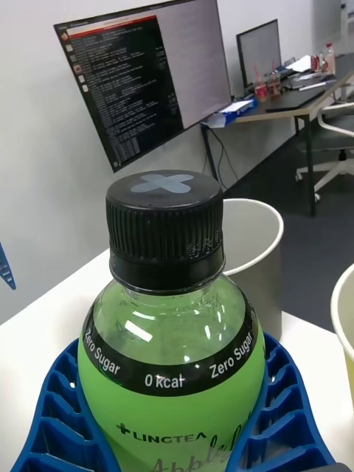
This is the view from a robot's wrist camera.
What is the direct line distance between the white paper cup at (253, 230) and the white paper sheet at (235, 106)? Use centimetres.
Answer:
I'd say 178.9 centimeters.
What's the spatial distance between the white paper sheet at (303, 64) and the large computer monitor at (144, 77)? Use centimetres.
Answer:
It's about 191.3 centimeters.
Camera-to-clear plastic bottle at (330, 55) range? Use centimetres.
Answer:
It's about 215.3 centimeters away.
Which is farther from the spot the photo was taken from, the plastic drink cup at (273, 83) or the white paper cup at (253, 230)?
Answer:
The plastic drink cup is more distant.
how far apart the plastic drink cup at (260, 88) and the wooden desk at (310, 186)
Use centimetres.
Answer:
approx 80.9 centimeters
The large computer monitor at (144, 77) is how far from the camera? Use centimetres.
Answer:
It's 152.3 centimeters away.
